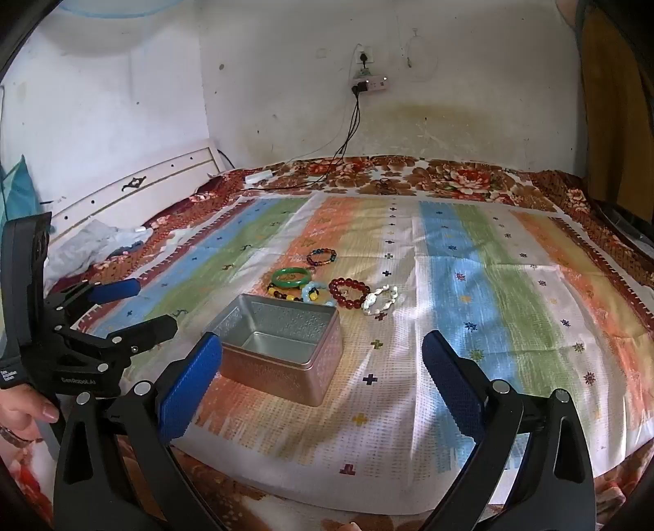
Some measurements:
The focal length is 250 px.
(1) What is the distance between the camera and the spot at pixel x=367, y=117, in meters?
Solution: Roughly 1.020 m.
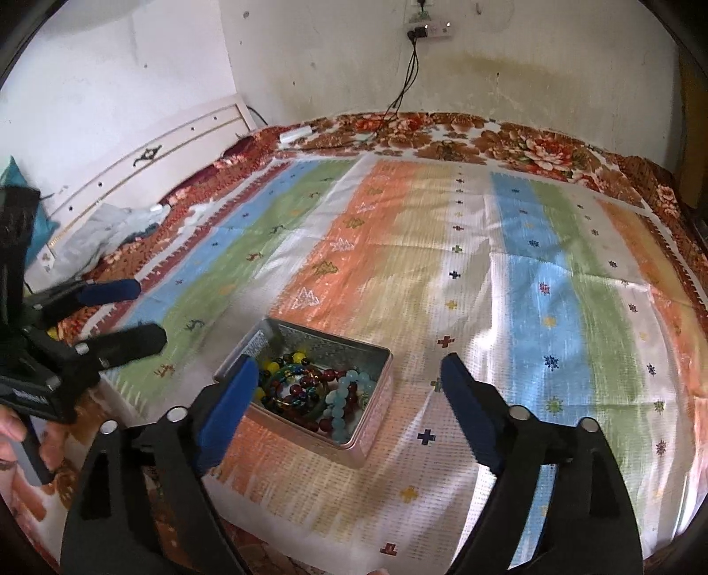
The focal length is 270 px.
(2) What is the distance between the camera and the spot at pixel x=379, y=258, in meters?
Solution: Roughly 0.420 m.
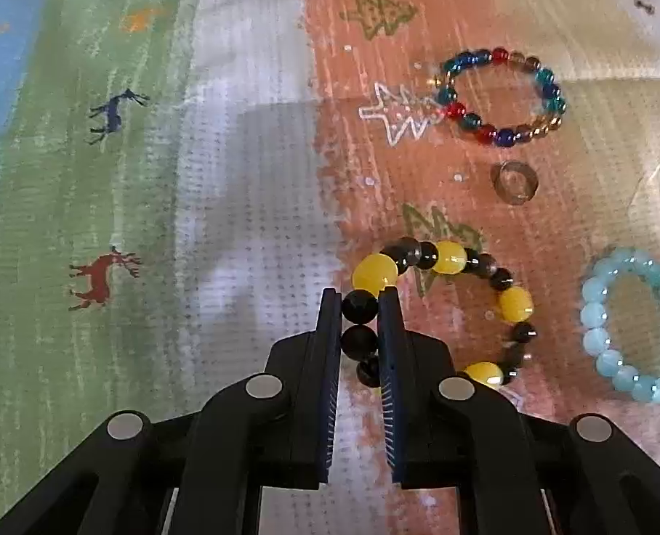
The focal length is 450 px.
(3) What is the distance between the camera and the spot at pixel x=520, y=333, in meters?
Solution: Roughly 0.167 m.
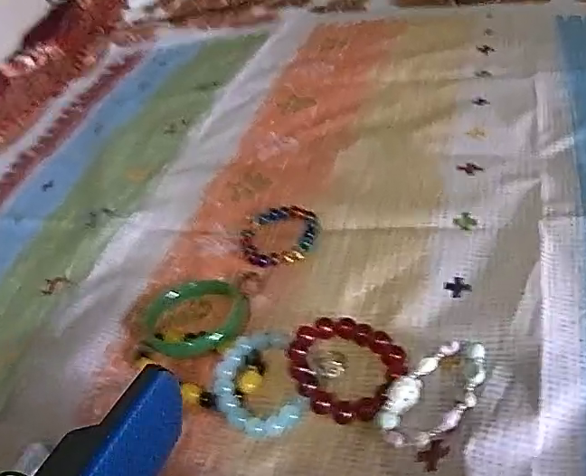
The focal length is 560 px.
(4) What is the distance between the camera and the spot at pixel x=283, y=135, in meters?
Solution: Roughly 0.540 m.
